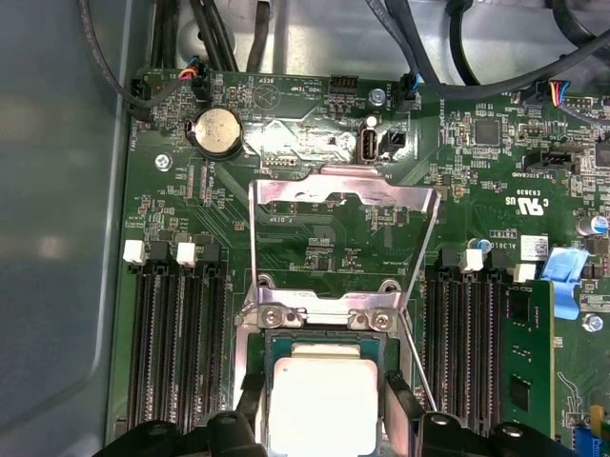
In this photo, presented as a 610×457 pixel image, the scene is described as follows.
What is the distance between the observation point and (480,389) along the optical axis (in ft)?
0.526

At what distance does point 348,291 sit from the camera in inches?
6.43

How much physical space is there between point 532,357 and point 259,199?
0.390 feet

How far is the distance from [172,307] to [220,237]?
0.036m

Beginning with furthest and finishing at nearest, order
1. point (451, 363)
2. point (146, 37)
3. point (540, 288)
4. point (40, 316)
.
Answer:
point (146, 37), point (451, 363), point (540, 288), point (40, 316)

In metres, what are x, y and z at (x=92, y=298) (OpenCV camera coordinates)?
(-0.083, 0.026, 0.148)

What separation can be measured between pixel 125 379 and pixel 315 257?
0.094 meters

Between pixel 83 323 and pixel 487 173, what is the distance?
181mm

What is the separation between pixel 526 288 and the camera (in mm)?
148

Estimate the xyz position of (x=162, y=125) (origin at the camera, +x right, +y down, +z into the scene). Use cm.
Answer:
(-6.3, -4.8, 16.8)

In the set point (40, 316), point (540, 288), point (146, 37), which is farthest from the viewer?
point (146, 37)

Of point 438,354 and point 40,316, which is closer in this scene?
point 40,316

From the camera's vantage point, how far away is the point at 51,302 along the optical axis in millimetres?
122

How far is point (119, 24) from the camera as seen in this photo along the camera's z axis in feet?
0.518

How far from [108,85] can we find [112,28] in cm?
2.4

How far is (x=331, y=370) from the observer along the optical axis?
14.9cm

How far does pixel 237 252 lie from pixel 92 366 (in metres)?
0.072

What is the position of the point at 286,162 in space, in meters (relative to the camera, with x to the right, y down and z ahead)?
(-0.007, -0.031, 0.169)

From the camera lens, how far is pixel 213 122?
0.164 metres

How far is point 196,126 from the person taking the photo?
163 millimetres

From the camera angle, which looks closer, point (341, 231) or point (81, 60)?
point (81, 60)

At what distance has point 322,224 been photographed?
0.167m
